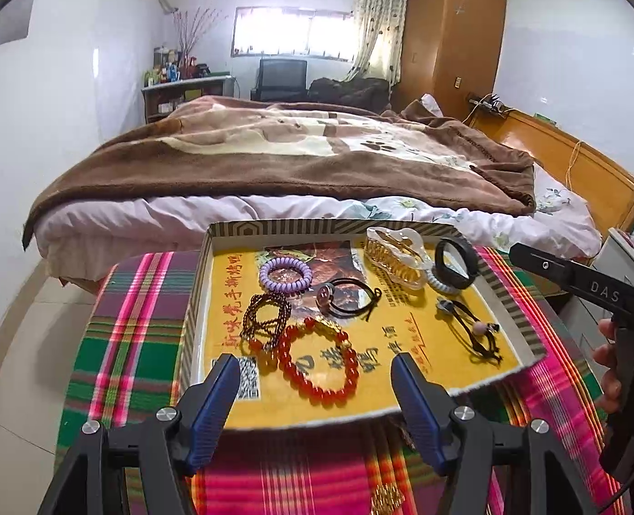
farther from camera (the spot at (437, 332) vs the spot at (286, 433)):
the spot at (437, 332)
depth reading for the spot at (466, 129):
54.2 in
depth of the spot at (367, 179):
26.2 in
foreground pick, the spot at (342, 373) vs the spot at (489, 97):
the spot at (342, 373)
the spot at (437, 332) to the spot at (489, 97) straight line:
83.5 in
